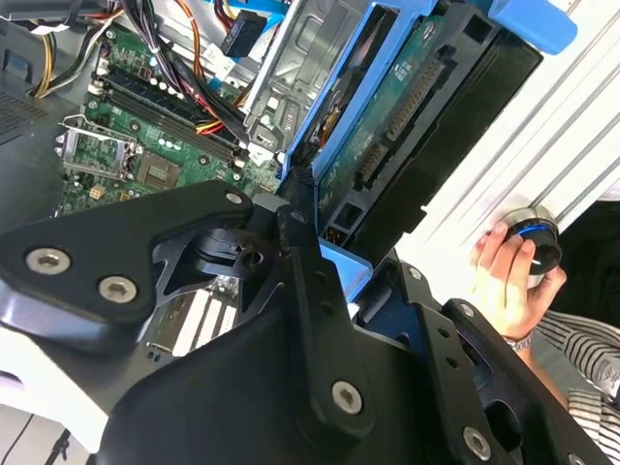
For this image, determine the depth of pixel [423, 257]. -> 48.4 cm.
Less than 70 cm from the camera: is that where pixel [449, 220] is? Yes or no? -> Yes.
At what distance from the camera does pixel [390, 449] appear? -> 6.5 cm.
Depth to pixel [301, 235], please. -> 10.7 cm.
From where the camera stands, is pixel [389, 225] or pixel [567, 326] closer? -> Pixel [389, 225].
